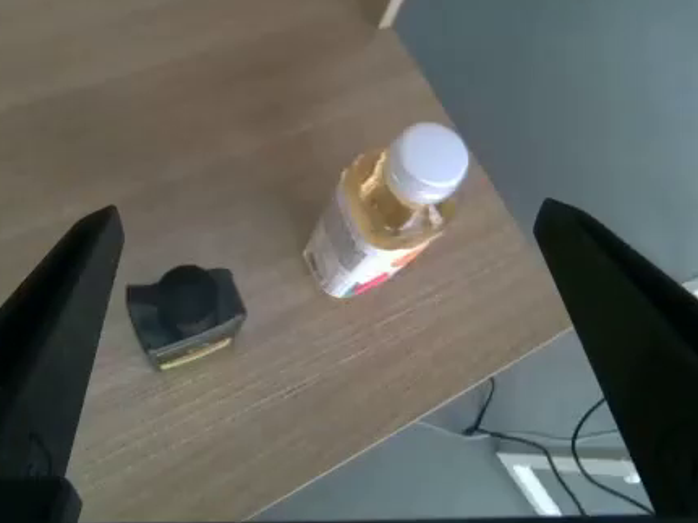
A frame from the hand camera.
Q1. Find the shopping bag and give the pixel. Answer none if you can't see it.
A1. none

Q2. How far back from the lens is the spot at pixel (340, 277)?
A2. Roughly 388 millimeters.

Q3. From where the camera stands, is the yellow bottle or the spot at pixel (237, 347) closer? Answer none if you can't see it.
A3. The yellow bottle.

